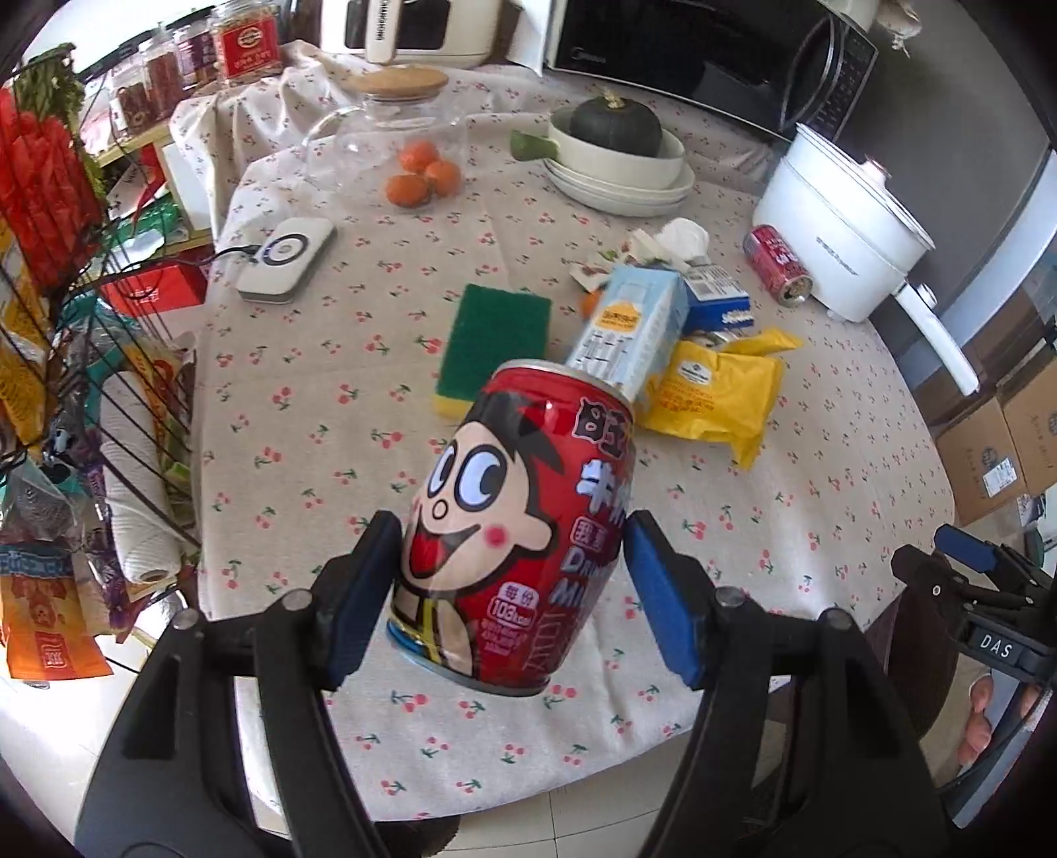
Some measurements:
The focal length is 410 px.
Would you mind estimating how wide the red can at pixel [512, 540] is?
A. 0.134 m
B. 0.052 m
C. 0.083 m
B.
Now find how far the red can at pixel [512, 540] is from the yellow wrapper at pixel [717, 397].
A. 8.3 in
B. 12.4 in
A.
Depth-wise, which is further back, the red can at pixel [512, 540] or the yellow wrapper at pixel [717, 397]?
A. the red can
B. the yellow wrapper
B.
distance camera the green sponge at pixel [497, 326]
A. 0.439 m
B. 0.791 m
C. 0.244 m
C.
